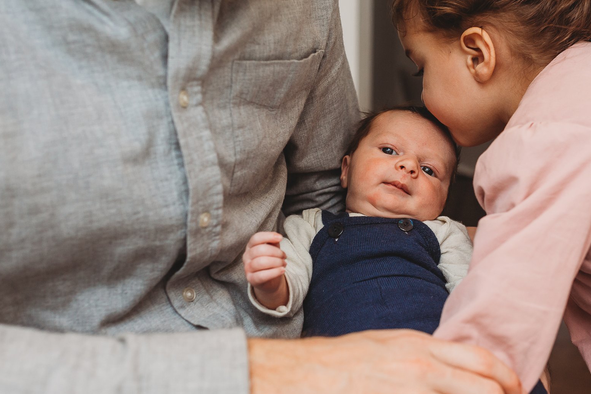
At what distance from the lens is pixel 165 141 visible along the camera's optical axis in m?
0.84

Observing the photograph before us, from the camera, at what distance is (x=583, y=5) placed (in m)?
1.18

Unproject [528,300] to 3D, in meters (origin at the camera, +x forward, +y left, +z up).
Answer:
(0.80, -0.28, -0.12)

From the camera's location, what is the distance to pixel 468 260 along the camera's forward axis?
1.17 m

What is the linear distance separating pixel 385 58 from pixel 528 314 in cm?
251

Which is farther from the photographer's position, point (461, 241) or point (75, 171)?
point (461, 241)

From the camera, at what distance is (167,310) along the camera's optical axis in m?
0.93

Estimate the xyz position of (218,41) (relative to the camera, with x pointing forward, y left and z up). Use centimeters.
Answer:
(91, 10, 21)

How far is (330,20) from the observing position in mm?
1101

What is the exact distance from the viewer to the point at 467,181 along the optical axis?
123 inches

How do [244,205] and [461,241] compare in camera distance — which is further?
[461,241]

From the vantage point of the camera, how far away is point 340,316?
104cm

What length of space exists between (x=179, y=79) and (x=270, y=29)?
0.69 feet

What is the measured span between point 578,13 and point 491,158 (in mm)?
429

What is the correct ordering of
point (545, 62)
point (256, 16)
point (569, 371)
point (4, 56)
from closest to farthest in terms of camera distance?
point (4, 56) → point (256, 16) → point (545, 62) → point (569, 371)

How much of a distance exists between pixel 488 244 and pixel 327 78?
0.45m

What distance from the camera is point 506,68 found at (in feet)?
3.92

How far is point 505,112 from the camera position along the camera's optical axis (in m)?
1.22

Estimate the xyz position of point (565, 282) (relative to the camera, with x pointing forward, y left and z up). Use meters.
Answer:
(0.81, -0.33, -0.11)

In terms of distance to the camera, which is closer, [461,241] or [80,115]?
[80,115]

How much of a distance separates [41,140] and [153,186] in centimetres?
13

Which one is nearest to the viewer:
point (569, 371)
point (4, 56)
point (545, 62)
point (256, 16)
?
point (4, 56)

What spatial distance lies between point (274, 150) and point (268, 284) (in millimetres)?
199
